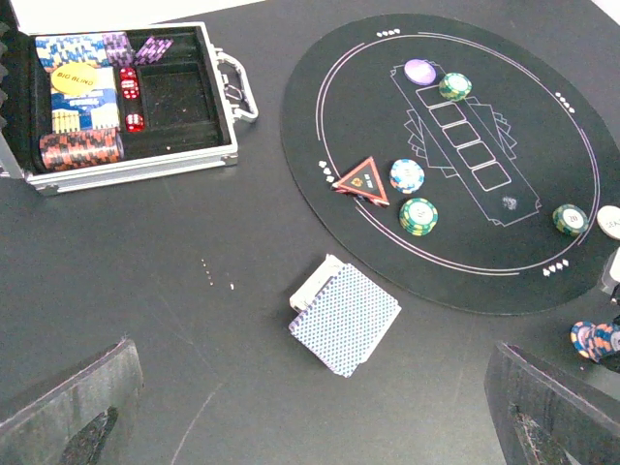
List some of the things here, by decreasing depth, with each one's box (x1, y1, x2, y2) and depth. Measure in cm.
1. purple poker chip: [404, 59, 437, 85], 54.8 cm
2. green poker chip: [439, 73, 472, 102], 52.4 cm
3. black oval poker mat: [281, 15, 620, 315], 49.2 cm
4. green poker chip: [552, 203, 589, 236], 46.2 cm
5. red die: [119, 68, 137, 80], 44.8 cm
6. red die: [121, 79, 139, 90], 44.5 cm
7. red triangular token: [332, 157, 389, 206], 44.2 cm
8. red die: [123, 89, 140, 100], 44.1 cm
9. red die: [126, 113, 144, 132], 42.2 cm
10. orange poker chip stack: [40, 128, 123, 171], 37.1 cm

